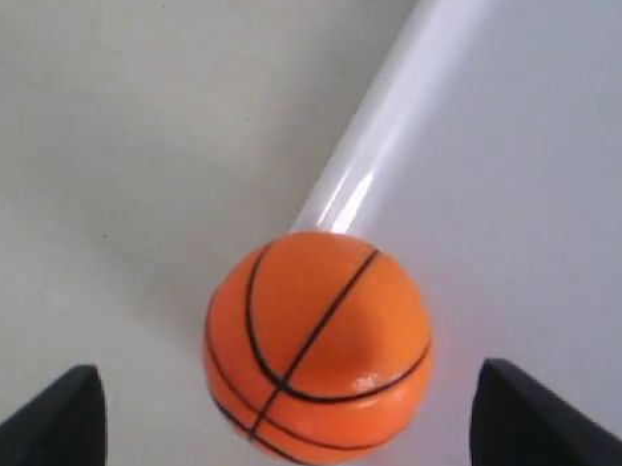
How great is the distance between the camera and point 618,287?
0.180 metres

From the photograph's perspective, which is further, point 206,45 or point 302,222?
point 206,45

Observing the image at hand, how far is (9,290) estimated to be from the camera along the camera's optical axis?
0.241m

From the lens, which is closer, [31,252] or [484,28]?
[484,28]

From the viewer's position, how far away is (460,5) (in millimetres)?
207

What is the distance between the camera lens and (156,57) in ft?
0.790

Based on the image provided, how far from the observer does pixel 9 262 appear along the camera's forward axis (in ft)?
0.798

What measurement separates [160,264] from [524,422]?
0.496 feet

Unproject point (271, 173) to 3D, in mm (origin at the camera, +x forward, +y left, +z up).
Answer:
(218, 13, 20)

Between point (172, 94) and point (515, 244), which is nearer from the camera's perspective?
point (515, 244)

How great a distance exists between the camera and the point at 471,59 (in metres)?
0.205

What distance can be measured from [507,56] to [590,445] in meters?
0.140

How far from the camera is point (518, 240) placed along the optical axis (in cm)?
19.0

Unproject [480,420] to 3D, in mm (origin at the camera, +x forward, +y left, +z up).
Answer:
(117, -30, -33)

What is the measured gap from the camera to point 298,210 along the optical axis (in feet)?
0.694

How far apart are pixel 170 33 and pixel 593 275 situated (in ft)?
0.541

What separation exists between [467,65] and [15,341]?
0.601 ft

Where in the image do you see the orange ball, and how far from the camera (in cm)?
[316,345], 14.2 cm
